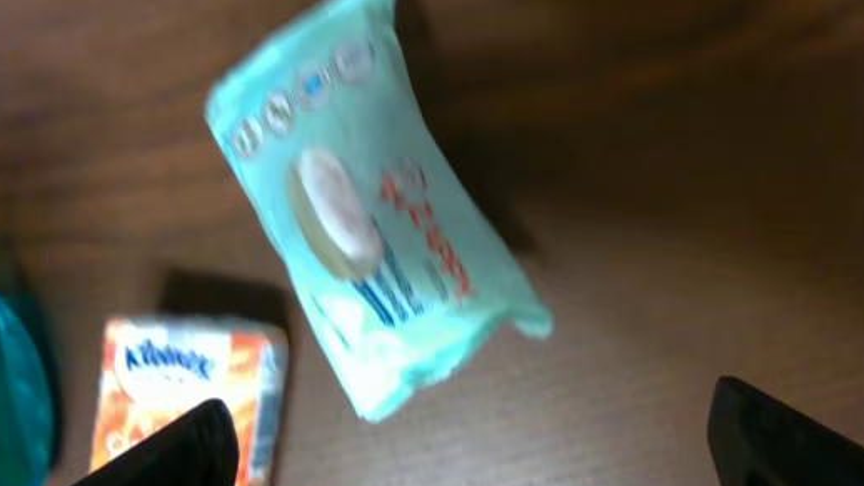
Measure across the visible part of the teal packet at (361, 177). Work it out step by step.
Actual span ≈ 11.6 cm
Endpoints: (286, 26), (456, 369)
Span in the image = √((456 - 286)² + (369 - 26)²) = 383 px
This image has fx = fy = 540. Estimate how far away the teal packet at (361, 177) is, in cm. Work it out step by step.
Depth = focal length × actual span / span in the image = 540 × 11.6 / 383 = 16.4 cm
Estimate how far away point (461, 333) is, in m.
0.16
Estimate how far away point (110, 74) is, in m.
0.21
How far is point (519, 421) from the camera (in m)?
0.19
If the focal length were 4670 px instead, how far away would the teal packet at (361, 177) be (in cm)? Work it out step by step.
Depth = focal length × actual span / span in the image = 4670 × 11.6 / 383 = 141.4 cm
